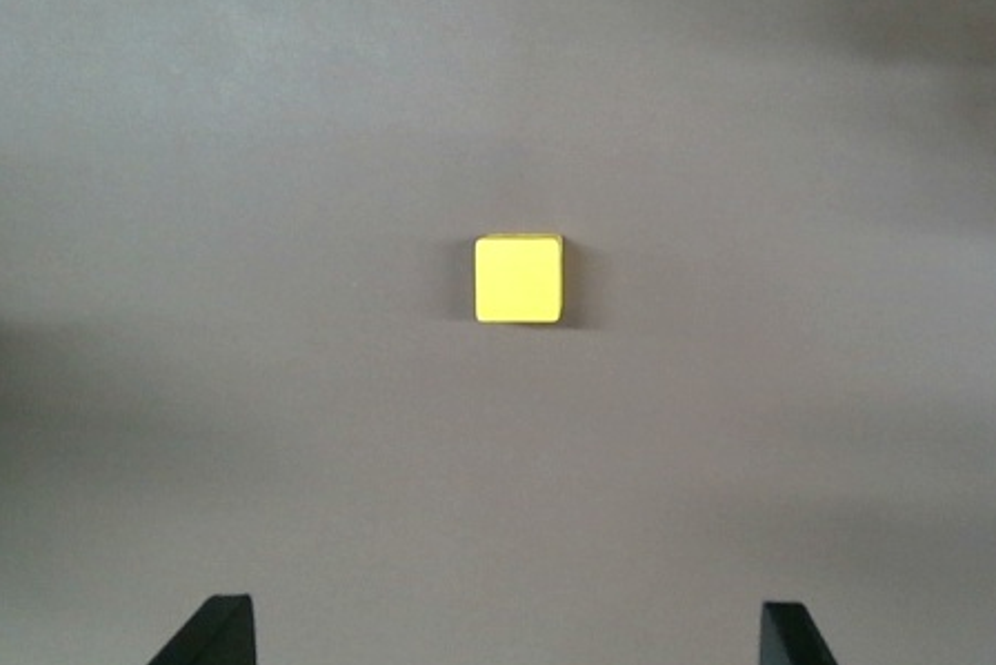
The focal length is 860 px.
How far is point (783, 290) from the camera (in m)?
0.546
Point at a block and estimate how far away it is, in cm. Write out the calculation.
Location: (514, 263)
Edges: (519, 234), (519, 321)
Size in the image = 321 - 234 = 87 px
Physical size ~ 5.1 cm
Depth = focal length * physical size / size in the image = 860 * 5.1 / 87 = 50.4 cm
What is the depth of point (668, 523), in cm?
57.2
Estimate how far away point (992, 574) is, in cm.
56.3
